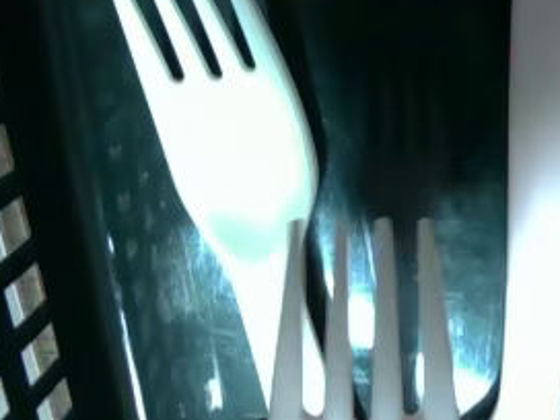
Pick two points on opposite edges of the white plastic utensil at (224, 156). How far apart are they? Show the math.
Actual size ~ 2.5 cm
Edge pixels: (173, 174), (308, 129)
Size in the image = sqrt((308 - 173)**2 + (174 - 129)**2) = 142 px
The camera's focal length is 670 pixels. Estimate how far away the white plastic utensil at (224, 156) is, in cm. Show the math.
Distance = focal length * actual size / size in the image = 670 * 2.5 / 142 = 11.8 cm
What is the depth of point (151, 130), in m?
0.12
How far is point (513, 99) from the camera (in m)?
0.11
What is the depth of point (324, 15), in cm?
10.3
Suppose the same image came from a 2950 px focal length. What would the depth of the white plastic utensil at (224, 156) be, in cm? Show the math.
Distance = focal length * actual size / size in the image = 2950 * 2.5 / 142 = 51.9 cm
